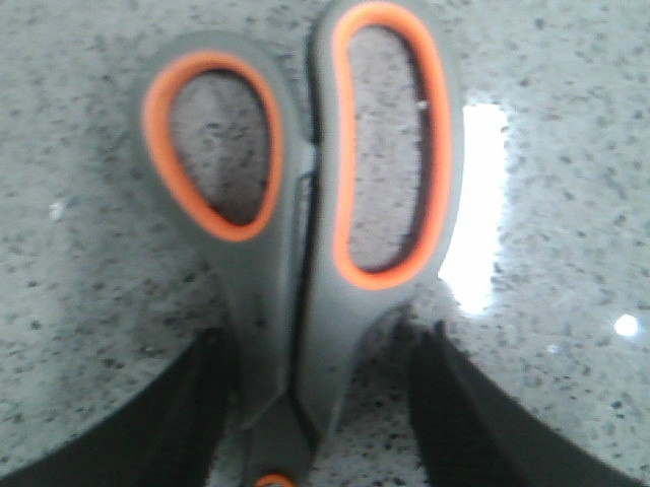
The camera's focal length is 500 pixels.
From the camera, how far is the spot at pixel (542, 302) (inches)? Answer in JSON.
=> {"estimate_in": 5.0}
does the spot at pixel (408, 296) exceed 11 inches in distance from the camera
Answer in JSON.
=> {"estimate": false}
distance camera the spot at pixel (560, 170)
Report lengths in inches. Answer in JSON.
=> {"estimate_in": 4.9}
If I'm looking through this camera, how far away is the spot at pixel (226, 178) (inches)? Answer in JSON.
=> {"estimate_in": 5.0}
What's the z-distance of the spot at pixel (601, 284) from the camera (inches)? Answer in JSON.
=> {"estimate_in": 5.0}
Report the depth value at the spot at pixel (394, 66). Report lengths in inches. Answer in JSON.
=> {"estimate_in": 4.9}
